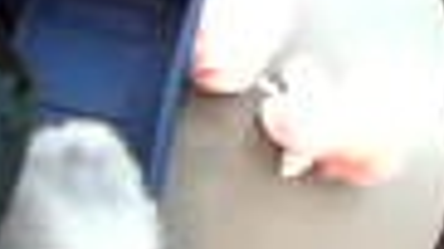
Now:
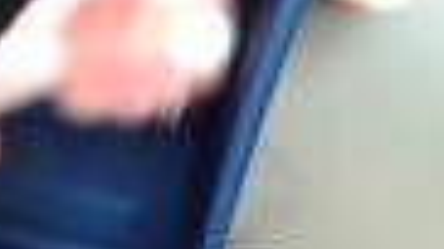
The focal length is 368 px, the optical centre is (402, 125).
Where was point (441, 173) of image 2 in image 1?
[330, 204]
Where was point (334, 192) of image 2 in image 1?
[247, 228]
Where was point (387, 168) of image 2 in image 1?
[284, 205]
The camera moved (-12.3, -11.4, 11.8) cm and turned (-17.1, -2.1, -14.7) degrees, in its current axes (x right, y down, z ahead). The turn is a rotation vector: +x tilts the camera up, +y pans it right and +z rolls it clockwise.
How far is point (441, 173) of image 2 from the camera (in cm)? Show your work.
Same point in image 1: (330, 204)
Lens distortion: small
With the camera's turn undone = (330, 204) rotated by (17.1, 2.1, 14.7) degrees = (341, 75)
Shift in x = 341 - 441 = -100 px
Pixels from centre = 341 - 402 = -61 px
Depth = (focal length * move right - pixels from centre * move ahead) / shift = (368 * (-12.3) - (-61) * 11.8) / (-100) = (-4526.4 - (-719.8)) / (-100) = -3806.6 / (-100) = 38.1 cm
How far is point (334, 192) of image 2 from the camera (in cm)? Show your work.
Same point in image 1: (247, 228)
Lens distortion: too large to triangulate
Depth: about 32.5 cm
